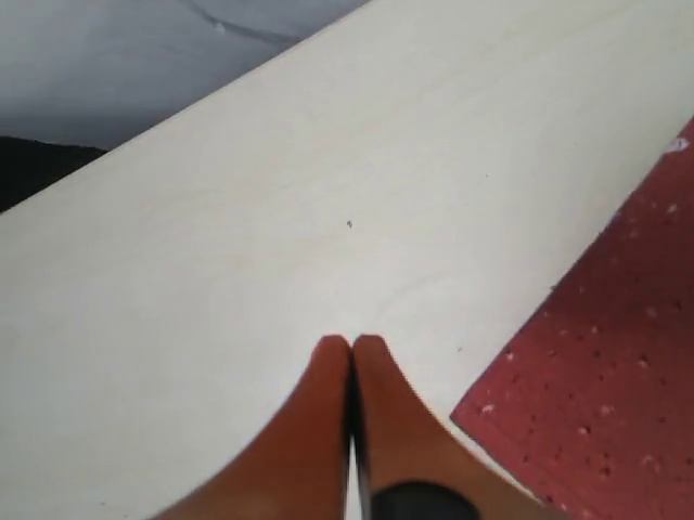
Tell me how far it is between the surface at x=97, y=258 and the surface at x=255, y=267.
112 millimeters.
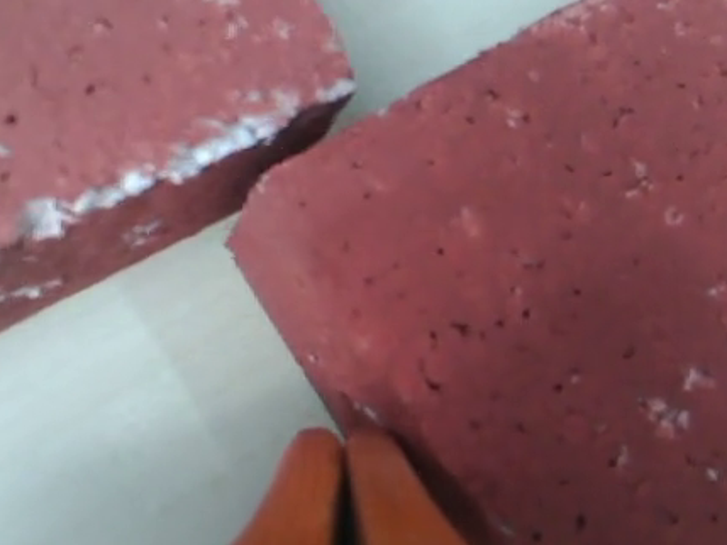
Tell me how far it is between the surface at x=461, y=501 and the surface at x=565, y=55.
67 millimeters.
